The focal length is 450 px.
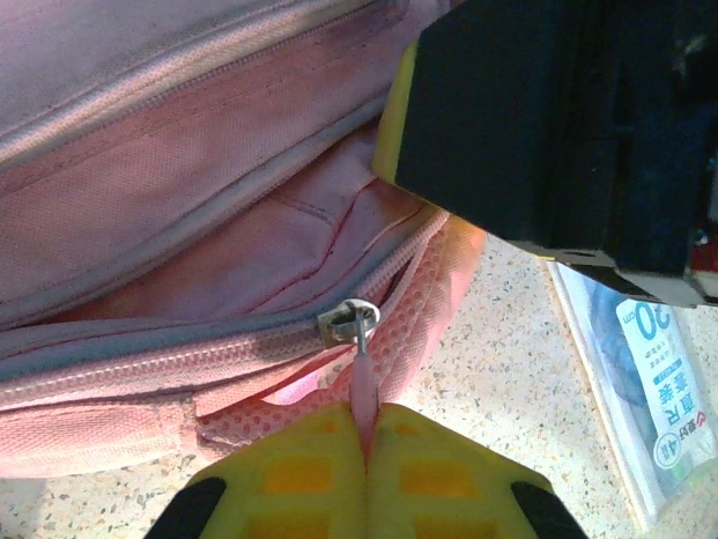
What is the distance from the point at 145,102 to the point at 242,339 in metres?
0.064

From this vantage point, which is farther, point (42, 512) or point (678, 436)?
point (678, 436)

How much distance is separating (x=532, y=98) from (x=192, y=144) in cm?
8.5

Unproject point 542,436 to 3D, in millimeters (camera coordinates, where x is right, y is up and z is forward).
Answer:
(102, -93, 249)

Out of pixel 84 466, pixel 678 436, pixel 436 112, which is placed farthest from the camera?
pixel 678 436

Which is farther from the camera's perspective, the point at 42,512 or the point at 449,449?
the point at 42,512

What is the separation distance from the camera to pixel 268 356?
104 millimetres

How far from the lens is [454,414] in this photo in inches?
8.96

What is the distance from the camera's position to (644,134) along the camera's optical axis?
6.7 centimetres

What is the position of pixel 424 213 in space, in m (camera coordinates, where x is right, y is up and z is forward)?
(0.018, 0.015, 0.124)

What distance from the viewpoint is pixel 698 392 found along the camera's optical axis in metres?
0.296

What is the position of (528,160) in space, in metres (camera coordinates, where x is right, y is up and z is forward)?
(0.030, 0.019, 0.080)

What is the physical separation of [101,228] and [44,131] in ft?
0.084

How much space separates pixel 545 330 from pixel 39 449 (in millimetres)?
235

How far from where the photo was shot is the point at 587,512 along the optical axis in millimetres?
258

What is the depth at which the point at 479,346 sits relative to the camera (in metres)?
0.236

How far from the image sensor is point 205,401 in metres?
0.112

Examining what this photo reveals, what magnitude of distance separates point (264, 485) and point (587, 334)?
0.820ft

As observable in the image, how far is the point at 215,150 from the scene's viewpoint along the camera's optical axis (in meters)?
0.122

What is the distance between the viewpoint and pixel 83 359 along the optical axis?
0.330 feet

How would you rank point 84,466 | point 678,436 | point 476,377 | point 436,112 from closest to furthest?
1. point 436,112
2. point 84,466
3. point 476,377
4. point 678,436

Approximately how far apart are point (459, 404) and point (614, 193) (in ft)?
0.588

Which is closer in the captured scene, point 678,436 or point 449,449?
point 449,449
